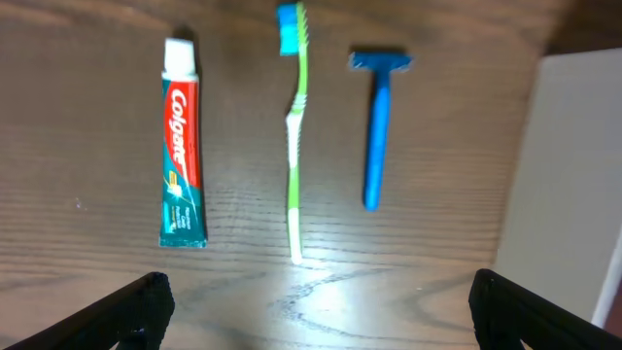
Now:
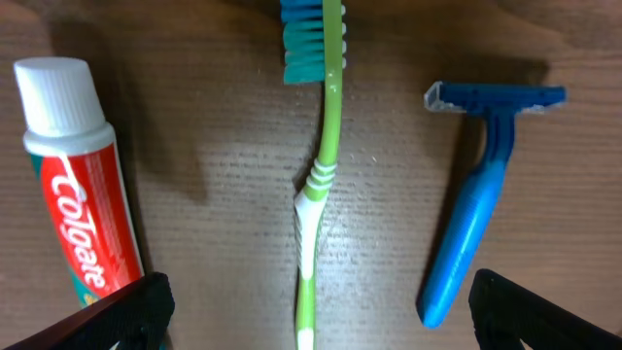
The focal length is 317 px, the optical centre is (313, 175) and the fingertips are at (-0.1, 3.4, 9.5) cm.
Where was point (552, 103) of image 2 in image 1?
[407, 63]
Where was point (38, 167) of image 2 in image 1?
[167, 86]
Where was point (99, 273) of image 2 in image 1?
[182, 153]
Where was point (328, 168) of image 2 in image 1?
[303, 96]
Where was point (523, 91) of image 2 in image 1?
[393, 57]
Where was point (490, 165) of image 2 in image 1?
[380, 90]
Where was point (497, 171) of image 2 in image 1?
[383, 93]
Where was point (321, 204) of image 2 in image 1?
[300, 116]
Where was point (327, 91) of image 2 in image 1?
[299, 57]
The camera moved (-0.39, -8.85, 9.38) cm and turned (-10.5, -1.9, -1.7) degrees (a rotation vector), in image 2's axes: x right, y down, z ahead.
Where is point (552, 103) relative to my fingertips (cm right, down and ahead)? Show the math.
Match in image 1: (407, 63)
Lens distortion: small
With the camera's turn undone = (407, 63) rotated by (10.5, 1.9, 1.7) degrees = (432, -6)
Parallax in x = 432 - 552 = -120 px
Pixels from centre = 432 - 313 = 119 px
Depth = (focal length * move right - pixels from centre * move ahead) / parallax = (317 * (-0.39) - 119 * 9.38) / (-120) = (-123.63 - 1116.22) / (-120) = -1239.85 / (-120) = 10.3 cm
Right of the camera = (x - centre x) * depth / focal length = (552 - 313) * 10.3 / 317 = 7.8 cm
Down from the camera = (y - centre y) * depth / focal length = (103 - 175) * 10.3 / 317 = -2.3 cm
Offset = (right, down, depth) - fingertips = (7.8, -2.3, 10.3) - (-0.1, 3.4, 9.5) = (7.9, -5.7, 0.8) cm
Between the fingers? no
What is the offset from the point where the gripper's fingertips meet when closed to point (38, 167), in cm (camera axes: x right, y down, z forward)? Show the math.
Match in image 1: (167, 86)
Lens distortion: small
With the camera's turn undone = (167, 86) rotated by (10.5, 1.9, 1.7) degrees = (173, 17)
Parallax in y = 17 - 167 = -150 px
Pixels from centre = 17 - 175 = -158 px
Depth = (focal length * move down - pixels from centre * move ahead) / parallax = (317 * (-8.85) - (-158) * 9.38) / (-150) = (-2805.45 - (-1482.04)) / (-150) = -1323.41 / (-150) = 8.8 cm
Right of the camera = (x - centre x) * depth / focal length = (38 - 313) * 8.8 / 317 = -7.6 cm
Down from the camera = (y - centre y) * depth / focal length = (167 - 175) * 8.8 / 317 = -0.2 cm
Offset = (right, down, depth) - fingertips = (-7.6, -0.2, 8.8) - (-0.1, 3.4, 9.5) = (-7.5, -3.6, -0.7) cm
Between the fingers? no
